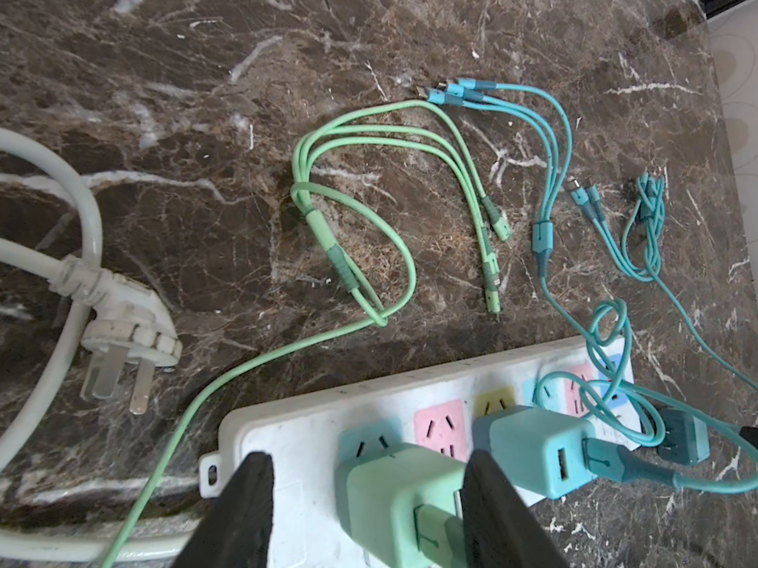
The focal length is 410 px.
How far away is the white plug at <129, 332> from the hand's fingertips? -> 0.096 m.
How should I move, left or right, to get my gripper in line with the teal-blue cube plug at <532, 439>? -> Right.
how far is the teal-blue cube plug at <532, 439> in front of gripper along the direction its pointing -> 0.067 m.
